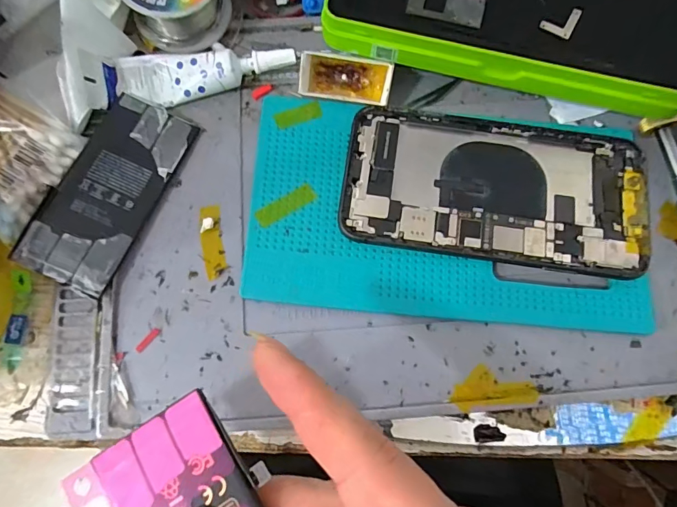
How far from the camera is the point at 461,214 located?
0.21 metres

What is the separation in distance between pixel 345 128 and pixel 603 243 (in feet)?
0.46

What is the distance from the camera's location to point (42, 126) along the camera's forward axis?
0.709 ft

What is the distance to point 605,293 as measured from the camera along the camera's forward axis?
21.2 cm

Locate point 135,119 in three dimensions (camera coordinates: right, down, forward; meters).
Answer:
(-0.106, -0.070, 0.227)

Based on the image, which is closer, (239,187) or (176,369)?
(176,369)

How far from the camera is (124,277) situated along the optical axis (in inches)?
8.36

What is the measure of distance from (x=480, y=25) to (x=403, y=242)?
0.394 ft

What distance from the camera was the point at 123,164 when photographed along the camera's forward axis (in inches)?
8.64

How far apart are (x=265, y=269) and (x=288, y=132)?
7.5cm

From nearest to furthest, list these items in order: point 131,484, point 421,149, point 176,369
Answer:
point 131,484
point 176,369
point 421,149

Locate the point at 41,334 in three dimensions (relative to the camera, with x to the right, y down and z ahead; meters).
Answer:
(-0.145, 0.040, 0.212)

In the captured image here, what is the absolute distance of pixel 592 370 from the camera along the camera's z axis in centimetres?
20.6

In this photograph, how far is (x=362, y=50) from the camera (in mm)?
229

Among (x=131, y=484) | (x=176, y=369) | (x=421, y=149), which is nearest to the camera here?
(x=131, y=484)

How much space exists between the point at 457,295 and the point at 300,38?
172 millimetres

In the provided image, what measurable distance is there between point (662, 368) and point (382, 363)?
133 millimetres

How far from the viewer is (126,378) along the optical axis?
0.20 metres

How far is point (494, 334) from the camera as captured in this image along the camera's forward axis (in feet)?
0.69

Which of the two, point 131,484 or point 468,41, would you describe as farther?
point 468,41

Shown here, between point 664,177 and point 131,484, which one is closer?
point 131,484

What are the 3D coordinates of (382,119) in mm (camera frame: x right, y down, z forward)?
(23, -71, 229)

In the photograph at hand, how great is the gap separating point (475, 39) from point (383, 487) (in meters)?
0.21
